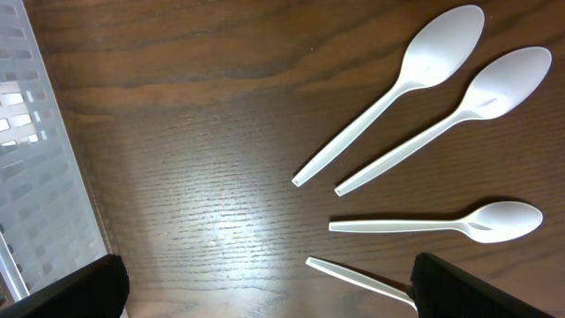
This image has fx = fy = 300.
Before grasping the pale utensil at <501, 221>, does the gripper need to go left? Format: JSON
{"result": false}
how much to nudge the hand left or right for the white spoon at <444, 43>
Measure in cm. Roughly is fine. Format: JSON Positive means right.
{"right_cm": 12}
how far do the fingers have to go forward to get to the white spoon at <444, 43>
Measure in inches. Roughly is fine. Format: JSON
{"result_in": 6}
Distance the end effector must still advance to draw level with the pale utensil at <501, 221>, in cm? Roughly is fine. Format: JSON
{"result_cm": 13}
